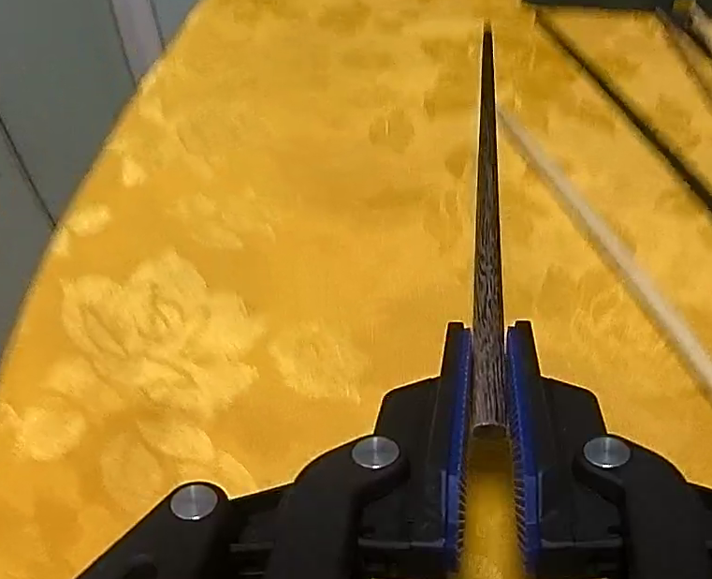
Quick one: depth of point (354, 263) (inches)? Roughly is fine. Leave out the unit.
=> 8
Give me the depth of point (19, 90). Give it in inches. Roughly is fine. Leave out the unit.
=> 29
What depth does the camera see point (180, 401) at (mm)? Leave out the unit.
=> 168
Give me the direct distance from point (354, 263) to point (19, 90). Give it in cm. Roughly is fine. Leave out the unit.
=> 79
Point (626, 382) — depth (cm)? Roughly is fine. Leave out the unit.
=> 15
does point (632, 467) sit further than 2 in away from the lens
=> yes
